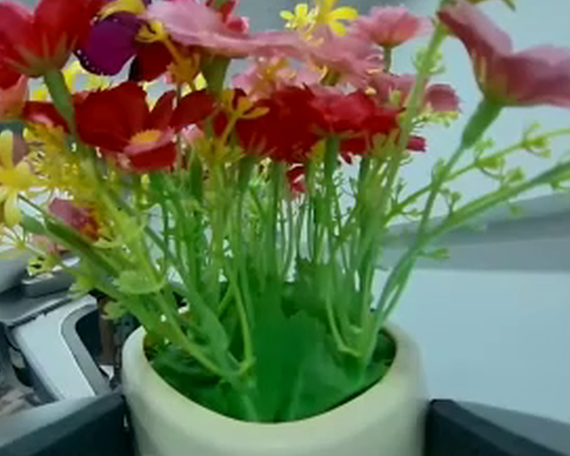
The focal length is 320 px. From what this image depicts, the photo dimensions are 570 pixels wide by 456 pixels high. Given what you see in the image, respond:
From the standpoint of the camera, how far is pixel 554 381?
23.28 inches

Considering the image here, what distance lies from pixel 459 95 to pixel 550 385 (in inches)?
36.70

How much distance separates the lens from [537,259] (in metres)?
0.740

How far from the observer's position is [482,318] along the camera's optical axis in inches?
34.29

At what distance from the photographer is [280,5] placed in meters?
2.336

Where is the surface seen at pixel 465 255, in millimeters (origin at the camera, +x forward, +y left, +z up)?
(1011, -622, -89)

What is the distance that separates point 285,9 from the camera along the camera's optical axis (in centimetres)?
236.2

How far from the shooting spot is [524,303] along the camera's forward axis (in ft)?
2.440

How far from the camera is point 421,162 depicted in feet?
3.838

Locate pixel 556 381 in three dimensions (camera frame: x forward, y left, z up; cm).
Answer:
(58.6, -65.9, -36.0)

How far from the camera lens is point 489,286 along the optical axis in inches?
34.79

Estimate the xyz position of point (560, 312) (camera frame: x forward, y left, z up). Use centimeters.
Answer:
(63.4, -68.6, -19.9)

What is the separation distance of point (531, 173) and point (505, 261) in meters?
0.290

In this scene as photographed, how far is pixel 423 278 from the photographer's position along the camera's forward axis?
120.2cm
